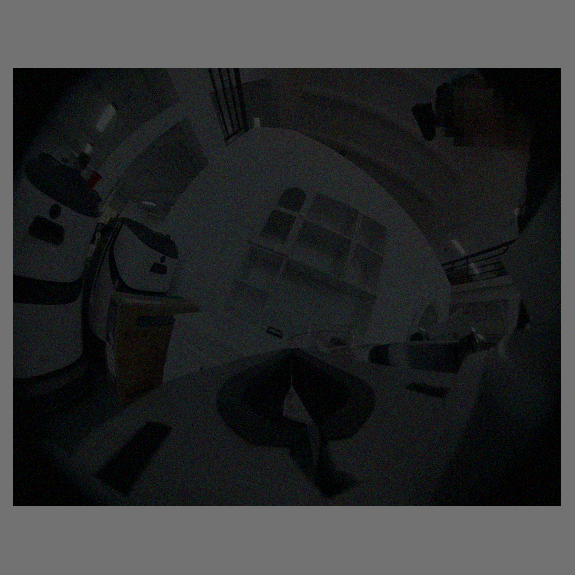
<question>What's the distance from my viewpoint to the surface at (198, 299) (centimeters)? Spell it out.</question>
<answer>one hundred two centimetres</answer>
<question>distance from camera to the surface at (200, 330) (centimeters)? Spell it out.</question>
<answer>forty-three centimetres</answer>
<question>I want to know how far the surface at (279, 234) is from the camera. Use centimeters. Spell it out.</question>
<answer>eighty-five centimetres</answer>
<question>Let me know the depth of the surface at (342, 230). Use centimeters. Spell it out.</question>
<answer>one hundred eleven centimetres</answer>
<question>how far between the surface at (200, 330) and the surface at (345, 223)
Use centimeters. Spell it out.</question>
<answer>one hundred thirty-five centimetres</answer>
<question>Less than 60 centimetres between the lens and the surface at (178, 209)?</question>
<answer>no</answer>
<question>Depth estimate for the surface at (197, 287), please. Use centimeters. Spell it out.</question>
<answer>one hundred three centimetres</answer>
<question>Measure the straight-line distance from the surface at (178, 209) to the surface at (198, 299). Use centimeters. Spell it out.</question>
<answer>one hundred seventeen centimetres</answer>
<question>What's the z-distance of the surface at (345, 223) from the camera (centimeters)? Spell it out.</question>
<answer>one hundred ten centimetres</answer>
